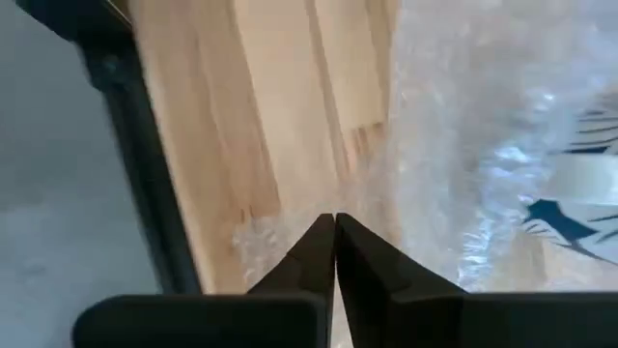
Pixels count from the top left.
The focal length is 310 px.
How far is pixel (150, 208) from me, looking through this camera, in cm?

About 15.8 centimeters.

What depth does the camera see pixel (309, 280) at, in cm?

About 6.1 centimeters.

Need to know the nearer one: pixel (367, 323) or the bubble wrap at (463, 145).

Pixel (367, 323).

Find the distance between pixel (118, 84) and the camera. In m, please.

About 0.151 meters.

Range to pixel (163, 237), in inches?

About 6.3 inches.

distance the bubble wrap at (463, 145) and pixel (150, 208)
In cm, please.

About 18.9 centimeters.

